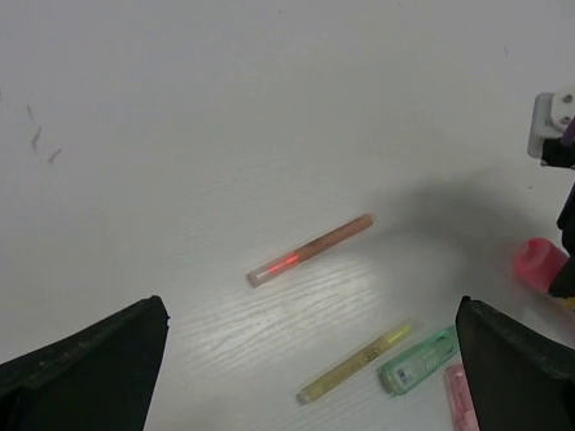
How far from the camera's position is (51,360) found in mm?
100

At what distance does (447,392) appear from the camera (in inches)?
15.53

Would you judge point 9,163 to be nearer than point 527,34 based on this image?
Yes

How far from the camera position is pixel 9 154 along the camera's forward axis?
36.6cm

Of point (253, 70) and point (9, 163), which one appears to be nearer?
point (9, 163)

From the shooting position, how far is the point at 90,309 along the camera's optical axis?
0.344m

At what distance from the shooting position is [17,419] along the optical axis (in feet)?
0.270

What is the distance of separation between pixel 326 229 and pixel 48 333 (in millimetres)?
212

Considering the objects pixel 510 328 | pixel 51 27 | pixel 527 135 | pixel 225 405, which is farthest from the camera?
pixel 527 135

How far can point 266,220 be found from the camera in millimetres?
401

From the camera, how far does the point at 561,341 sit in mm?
444

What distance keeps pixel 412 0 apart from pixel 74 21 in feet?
1.066

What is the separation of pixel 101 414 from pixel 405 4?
0.517 meters

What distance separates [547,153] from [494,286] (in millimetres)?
162

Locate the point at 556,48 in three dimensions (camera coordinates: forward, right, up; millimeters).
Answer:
(579, 315, 196)

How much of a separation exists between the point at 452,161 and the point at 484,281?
118 mm

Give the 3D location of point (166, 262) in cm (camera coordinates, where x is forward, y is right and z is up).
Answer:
(36.9, -8.6, -3.4)

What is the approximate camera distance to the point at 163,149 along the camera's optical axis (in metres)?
0.398

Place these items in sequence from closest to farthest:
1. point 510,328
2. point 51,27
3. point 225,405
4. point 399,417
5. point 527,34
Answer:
1. point 510,328
2. point 225,405
3. point 399,417
4. point 51,27
5. point 527,34

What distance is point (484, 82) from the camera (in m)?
0.523

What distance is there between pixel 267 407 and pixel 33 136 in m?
0.252

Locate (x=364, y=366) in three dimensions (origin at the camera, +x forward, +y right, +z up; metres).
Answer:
(0.383, 0.060, -0.117)

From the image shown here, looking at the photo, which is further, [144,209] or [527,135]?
[527,135]
